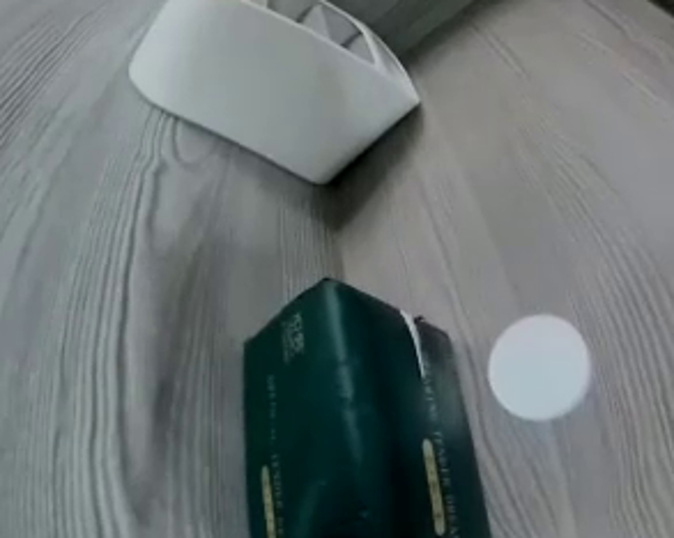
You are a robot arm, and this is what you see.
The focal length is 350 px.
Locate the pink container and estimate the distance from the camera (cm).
I don't see the pink container anywhere in the frame.
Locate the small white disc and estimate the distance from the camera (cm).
(541, 366), 13 cm
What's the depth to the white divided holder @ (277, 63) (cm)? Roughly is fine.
About 21 cm from the camera.
